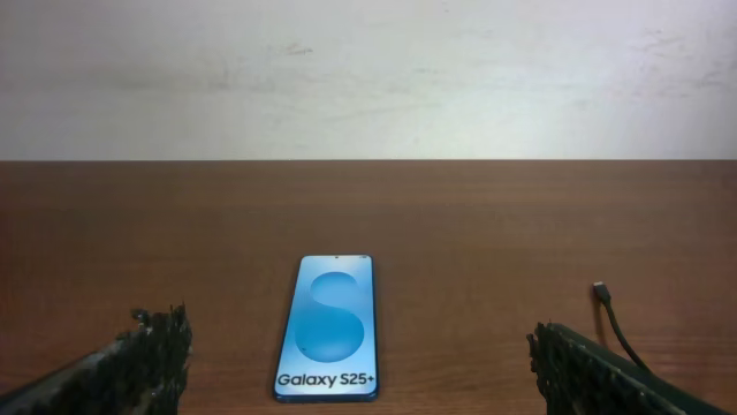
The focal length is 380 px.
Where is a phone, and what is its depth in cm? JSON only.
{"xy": [328, 362], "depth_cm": 27.7}
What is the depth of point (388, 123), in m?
0.61
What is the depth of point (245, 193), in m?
0.52
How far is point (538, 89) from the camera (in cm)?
59.2
